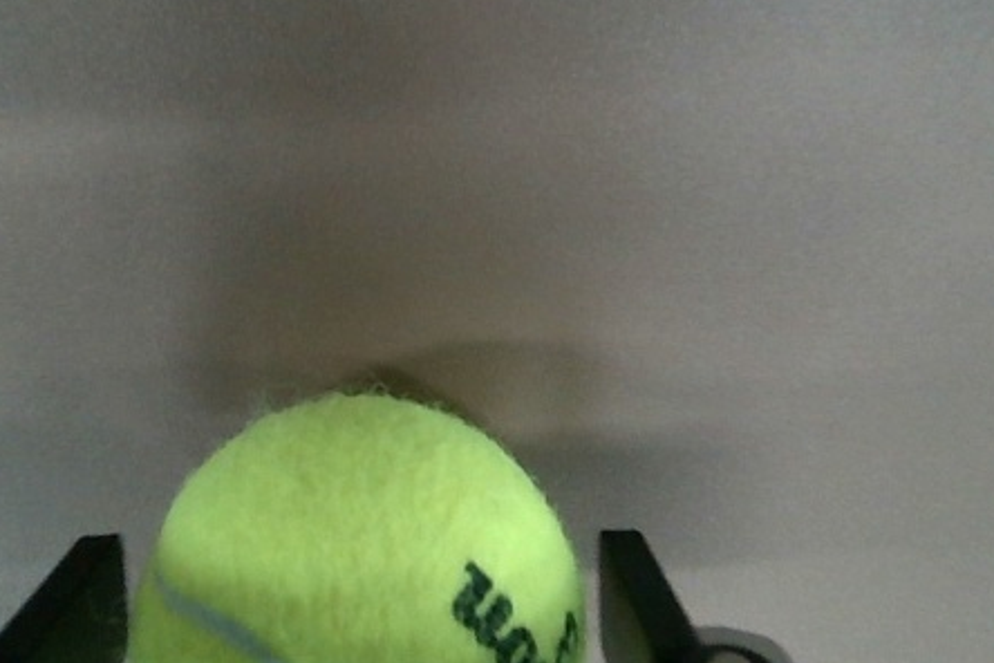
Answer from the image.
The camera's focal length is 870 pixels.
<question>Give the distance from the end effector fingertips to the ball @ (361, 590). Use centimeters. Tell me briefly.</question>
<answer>The gap from the gripper tips to the ball @ (361, 590) is around 5.8 centimeters.</answer>
